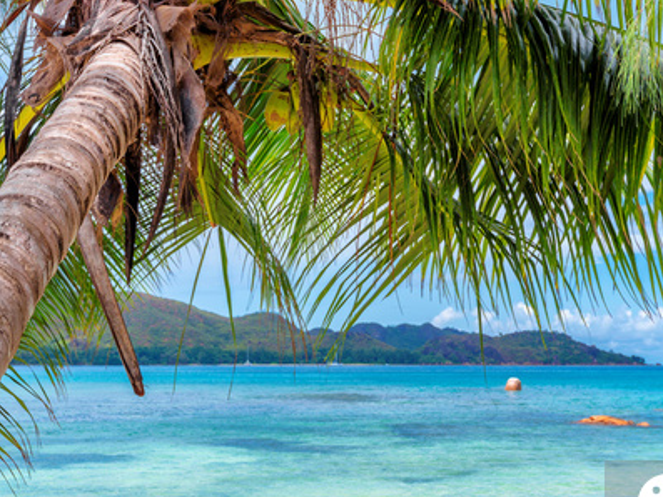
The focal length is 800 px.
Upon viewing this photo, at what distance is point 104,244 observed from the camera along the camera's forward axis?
457 cm

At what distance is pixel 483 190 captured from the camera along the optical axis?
4.36 metres

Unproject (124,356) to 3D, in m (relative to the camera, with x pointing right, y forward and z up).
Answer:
(-0.72, 2.80, -0.38)

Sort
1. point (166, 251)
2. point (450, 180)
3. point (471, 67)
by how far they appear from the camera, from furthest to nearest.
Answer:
1. point (166, 251)
2. point (450, 180)
3. point (471, 67)

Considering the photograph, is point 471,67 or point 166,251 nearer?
point 471,67

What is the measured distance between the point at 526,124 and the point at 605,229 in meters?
0.86

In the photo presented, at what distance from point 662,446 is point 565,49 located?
852 inches

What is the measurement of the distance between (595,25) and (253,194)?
2.43 metres

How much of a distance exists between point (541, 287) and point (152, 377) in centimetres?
6471

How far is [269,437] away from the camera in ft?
81.4

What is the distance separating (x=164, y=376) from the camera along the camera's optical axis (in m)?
68.2

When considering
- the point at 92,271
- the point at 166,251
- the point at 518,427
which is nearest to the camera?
the point at 92,271

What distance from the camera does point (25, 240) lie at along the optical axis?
146 cm

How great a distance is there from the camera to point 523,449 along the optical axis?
70.1 ft

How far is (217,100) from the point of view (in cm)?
324

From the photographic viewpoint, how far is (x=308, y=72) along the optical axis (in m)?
3.03

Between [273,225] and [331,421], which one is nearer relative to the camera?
[273,225]

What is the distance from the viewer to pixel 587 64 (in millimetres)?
3147

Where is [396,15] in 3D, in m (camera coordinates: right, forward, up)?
(0.25, 3.11, 0.90)

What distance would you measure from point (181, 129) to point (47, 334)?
238cm

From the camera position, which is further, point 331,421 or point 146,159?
point 331,421

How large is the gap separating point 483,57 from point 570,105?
0.48 metres

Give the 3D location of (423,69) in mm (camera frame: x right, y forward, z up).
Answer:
(419, 3672, 817)
